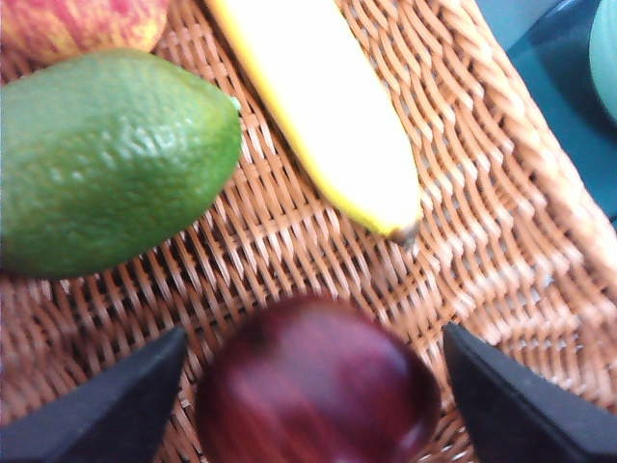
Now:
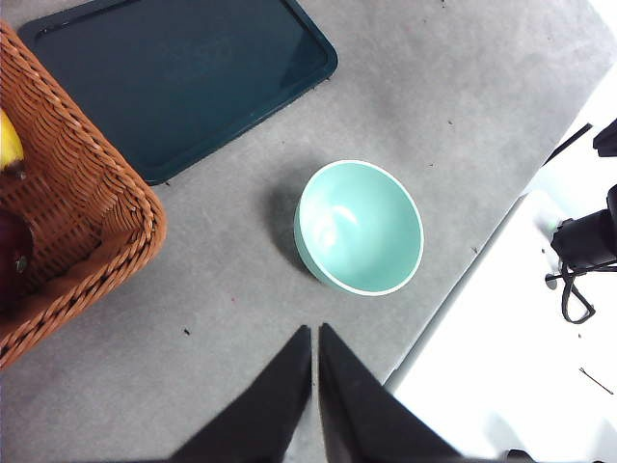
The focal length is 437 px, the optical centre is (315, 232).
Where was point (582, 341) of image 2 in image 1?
out of view
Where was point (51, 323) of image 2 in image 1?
out of view
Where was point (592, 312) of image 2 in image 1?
out of view
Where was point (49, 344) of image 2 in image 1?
out of view
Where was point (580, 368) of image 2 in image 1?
out of view
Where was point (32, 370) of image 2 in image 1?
out of view
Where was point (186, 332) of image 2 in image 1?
out of view
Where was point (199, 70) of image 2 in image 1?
out of view
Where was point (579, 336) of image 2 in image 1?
out of view
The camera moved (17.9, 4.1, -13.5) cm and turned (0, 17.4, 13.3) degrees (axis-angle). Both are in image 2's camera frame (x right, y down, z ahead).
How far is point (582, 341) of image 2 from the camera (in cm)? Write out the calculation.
In image 1: out of view, so can't triangulate
Estimated depth ≈ 50.7 cm
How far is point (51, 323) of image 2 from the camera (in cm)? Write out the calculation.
In image 1: out of view, so can't triangulate
Estimated depth ≈ 24.6 cm
